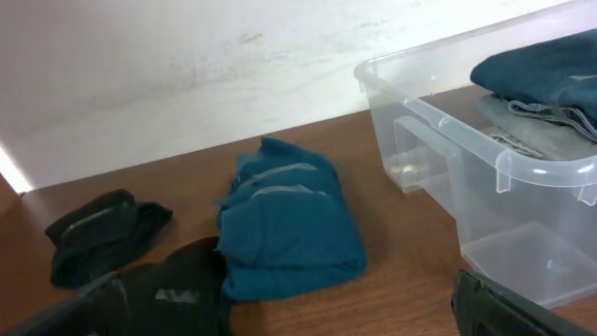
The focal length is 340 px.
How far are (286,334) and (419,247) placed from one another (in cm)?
14.5

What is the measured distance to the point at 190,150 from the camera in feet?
2.129

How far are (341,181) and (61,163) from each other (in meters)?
0.566

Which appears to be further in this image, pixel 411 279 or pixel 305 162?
pixel 305 162

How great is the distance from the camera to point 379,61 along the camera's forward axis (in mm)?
370

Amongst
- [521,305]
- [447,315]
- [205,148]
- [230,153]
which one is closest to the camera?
[521,305]

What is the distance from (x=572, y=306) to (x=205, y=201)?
412mm

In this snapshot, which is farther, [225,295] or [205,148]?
[205,148]

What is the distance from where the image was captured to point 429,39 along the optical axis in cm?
57.1

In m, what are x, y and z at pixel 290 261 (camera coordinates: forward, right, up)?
(0.276, -0.007, -0.077)

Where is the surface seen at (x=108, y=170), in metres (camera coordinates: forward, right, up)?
(0.661, -0.381, -0.004)

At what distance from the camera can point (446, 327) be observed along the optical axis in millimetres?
245

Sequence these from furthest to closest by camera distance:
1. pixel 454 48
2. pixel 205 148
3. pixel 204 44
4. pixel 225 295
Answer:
pixel 205 148
pixel 204 44
pixel 454 48
pixel 225 295

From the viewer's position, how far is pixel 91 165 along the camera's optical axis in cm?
65.6

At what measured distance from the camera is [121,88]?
585 mm

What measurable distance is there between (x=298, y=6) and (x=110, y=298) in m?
0.539

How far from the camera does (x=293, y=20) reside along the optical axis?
546 mm

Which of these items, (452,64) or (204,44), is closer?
(452,64)

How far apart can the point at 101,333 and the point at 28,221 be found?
632mm

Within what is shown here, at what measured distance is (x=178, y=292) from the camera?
26.4 cm

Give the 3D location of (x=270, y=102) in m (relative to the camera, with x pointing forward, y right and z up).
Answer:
(0.610, -0.051, 0.118)

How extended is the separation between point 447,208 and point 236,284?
8.70 inches

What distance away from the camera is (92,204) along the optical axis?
1.551 ft
